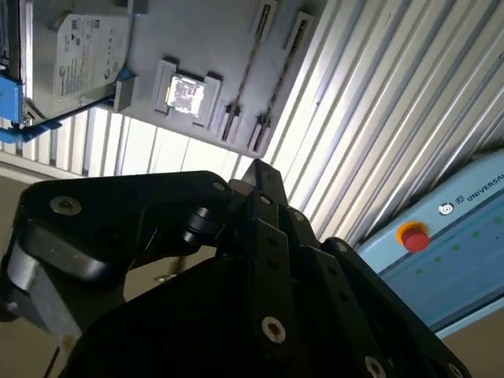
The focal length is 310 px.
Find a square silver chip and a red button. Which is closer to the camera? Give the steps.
Square silver chip: at (186, 92), depth ~ 32.3 cm
Red button: at (415, 240), depth ~ 36.5 cm
Comparison: 32.3 < 36.5
Answer: square silver chip
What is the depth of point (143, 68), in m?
0.322
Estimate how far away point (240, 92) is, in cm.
33.0
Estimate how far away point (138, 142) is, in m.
0.370
